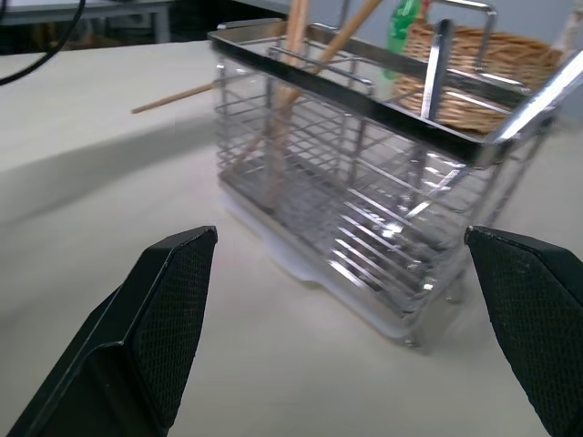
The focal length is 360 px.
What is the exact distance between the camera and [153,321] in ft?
0.21

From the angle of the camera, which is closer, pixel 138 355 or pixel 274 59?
pixel 138 355

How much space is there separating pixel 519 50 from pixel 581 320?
0.54 meters

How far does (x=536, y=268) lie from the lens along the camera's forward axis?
72 mm

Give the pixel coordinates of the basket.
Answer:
(364, 182)

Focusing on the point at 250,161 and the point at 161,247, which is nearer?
the point at 161,247

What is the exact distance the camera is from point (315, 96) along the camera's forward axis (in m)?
0.17

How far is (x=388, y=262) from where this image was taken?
21.0 cm

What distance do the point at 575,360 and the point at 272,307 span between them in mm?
203

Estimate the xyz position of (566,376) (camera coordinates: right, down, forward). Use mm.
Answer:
(51, 29, 64)

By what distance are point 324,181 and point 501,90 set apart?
108mm

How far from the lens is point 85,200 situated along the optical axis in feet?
1.05

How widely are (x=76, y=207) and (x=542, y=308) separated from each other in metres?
0.34

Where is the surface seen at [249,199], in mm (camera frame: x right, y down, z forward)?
(-30, -15, 292)

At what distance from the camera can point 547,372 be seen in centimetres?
6.9

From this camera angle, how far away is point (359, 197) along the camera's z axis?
0.21m

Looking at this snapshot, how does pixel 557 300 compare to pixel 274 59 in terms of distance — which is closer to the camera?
pixel 557 300

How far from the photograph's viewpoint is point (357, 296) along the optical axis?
0.24m
